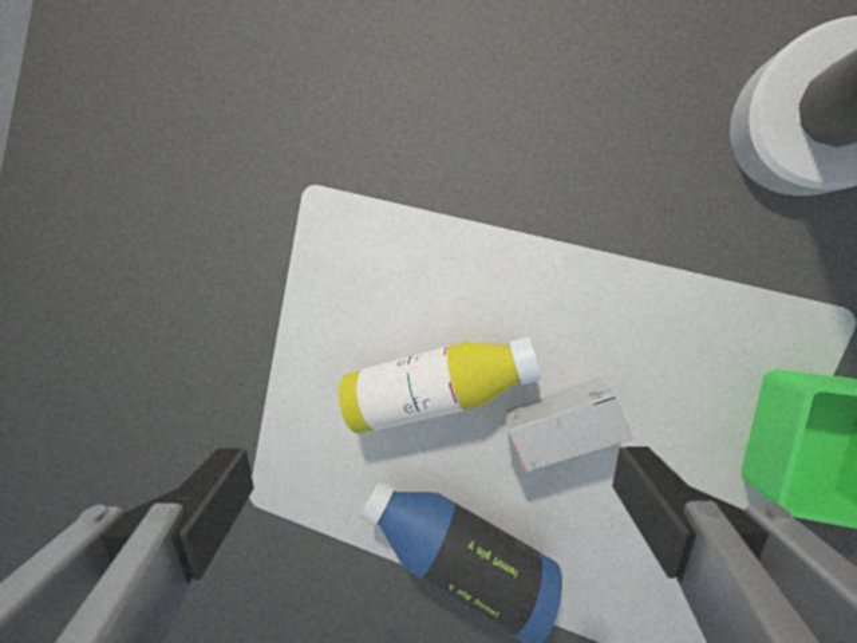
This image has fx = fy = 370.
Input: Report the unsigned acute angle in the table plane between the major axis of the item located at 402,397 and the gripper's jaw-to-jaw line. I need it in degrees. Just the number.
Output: 17
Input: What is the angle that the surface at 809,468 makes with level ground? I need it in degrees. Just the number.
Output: 0
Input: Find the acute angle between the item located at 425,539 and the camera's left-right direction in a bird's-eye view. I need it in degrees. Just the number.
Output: 26
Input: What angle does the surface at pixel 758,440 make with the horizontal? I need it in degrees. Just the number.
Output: 90
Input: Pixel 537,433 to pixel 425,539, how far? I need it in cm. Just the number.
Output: 10.6
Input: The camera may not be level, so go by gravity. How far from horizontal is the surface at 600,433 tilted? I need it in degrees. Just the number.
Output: 0
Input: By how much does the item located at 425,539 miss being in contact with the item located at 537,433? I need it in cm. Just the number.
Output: 5.8
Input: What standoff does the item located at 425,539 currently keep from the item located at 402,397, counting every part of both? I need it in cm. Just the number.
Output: 4.0
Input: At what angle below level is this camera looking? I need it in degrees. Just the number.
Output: 76
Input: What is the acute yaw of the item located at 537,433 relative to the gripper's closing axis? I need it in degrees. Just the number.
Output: 24
